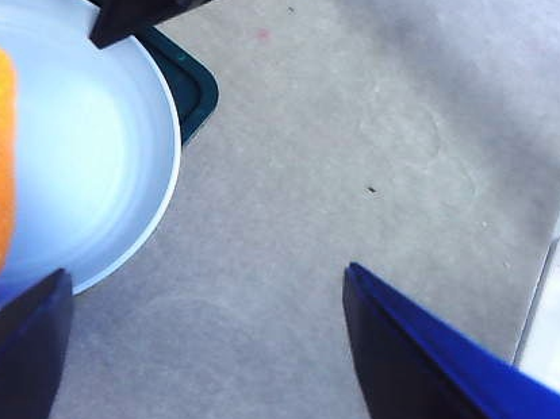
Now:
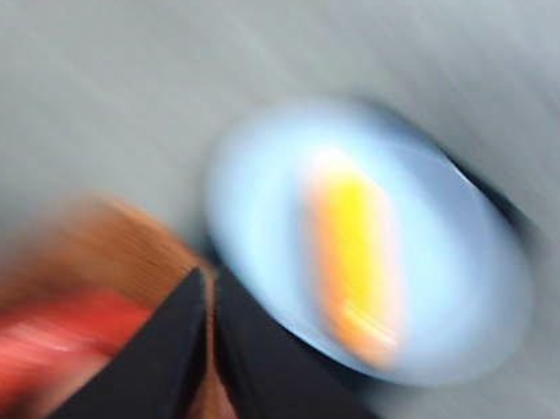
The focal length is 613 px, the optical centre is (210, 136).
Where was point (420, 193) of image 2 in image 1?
[104, 89]
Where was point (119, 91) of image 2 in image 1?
out of view
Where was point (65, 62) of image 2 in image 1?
out of view
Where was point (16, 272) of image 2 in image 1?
out of view
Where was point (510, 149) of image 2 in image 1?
[219, 23]
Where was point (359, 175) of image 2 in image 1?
[25, 69]
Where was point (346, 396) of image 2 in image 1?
on the gripper
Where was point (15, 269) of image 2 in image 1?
out of view
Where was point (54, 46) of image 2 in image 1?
out of view
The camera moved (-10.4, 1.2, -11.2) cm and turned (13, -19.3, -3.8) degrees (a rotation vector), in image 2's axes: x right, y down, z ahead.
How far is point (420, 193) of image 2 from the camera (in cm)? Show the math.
Match in image 1: (104, 89)
Lens distortion: small
With the camera's turn undone = (104, 89) rotated by (-13, 19.3, 3.8) degrees = (312, 230)
Shift in x = 312 - 420 = -108 px
Pixels from centre = 312 - 210 = 102 px
Depth = (focal length * move right - pixels from centre * move ahead) / shift = (613 * (-10.4) - 102 * (-11.2)) / (-108) = (-6375.2 - (-1142.4)) / (-108) = -5232.8 / (-108) = 48.5 cm
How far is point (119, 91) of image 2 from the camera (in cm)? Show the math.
Match in image 1: out of view, so can't triangulate
Depth ≈ 56.1 cm
